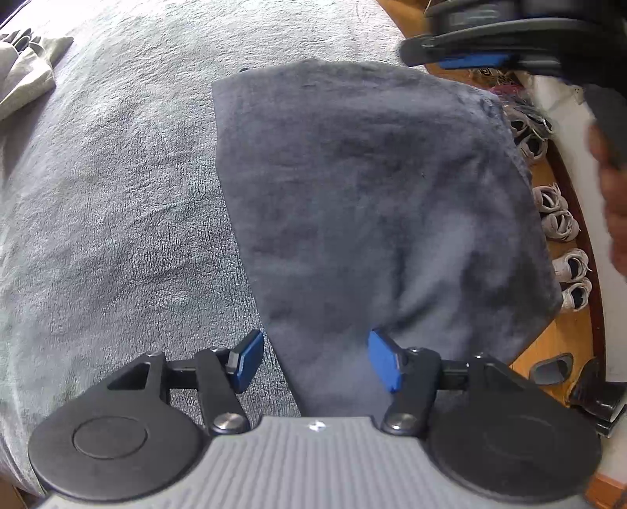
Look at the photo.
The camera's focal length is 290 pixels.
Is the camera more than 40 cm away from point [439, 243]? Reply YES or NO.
NO
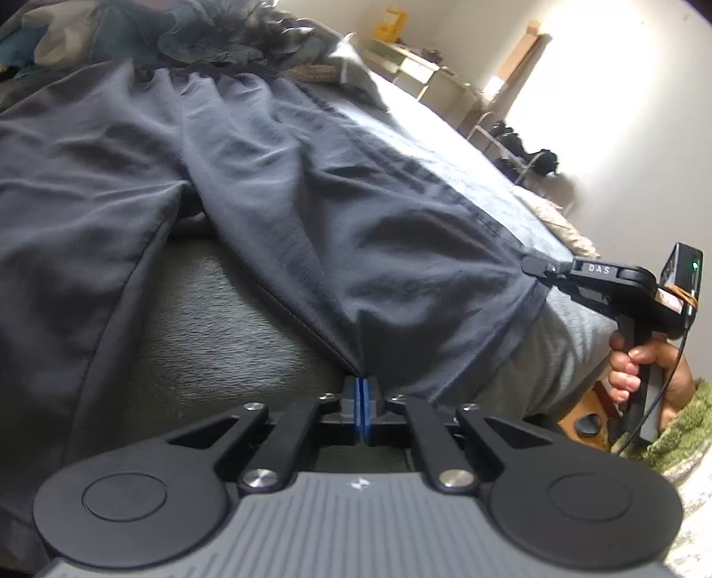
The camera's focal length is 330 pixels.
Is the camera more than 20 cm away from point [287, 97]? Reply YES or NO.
YES
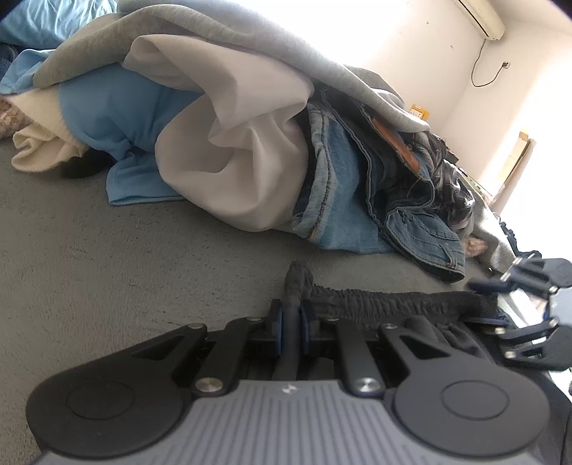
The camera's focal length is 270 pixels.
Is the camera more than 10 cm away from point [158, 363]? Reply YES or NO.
NO
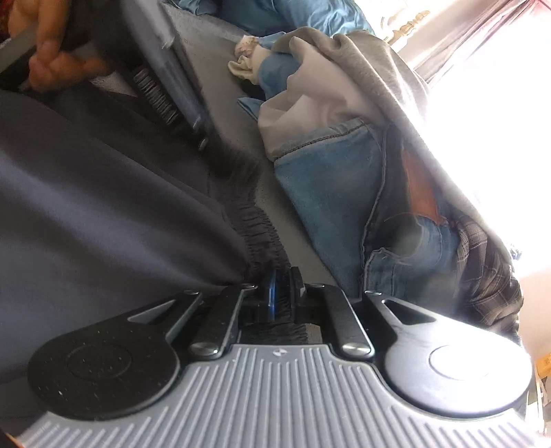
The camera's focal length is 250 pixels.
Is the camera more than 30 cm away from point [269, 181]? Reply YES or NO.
NO
